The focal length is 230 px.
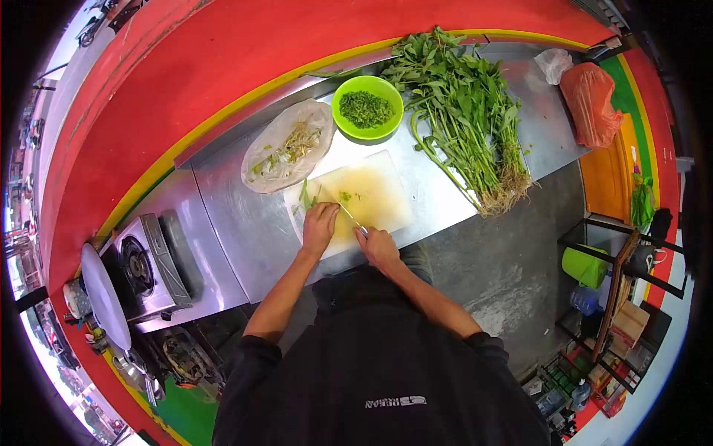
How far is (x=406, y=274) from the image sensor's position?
465 mm

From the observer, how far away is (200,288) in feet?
2.036

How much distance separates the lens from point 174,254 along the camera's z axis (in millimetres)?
600

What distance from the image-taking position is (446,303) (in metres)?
0.398

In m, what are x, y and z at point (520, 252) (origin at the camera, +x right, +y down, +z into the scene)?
(1.331, 0.231, 1.463)

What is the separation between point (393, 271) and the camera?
481 mm

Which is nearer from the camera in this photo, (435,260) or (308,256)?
(308,256)

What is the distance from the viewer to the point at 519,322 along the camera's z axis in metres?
1.592

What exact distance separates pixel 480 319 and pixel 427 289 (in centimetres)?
161.8

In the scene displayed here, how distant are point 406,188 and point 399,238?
137 mm

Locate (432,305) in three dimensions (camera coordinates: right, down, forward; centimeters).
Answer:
(15.0, 15.8, 40.3)

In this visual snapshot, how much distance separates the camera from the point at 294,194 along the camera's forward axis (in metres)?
0.584

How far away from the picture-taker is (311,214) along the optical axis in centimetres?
53.5

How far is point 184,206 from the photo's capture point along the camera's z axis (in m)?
0.596

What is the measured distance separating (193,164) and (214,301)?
0.447 meters

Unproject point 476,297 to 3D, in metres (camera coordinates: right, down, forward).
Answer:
(0.937, 0.569, 1.504)

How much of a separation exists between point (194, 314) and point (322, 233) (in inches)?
23.49

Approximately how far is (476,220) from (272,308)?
4.741 ft

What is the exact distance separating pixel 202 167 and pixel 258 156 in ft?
0.735
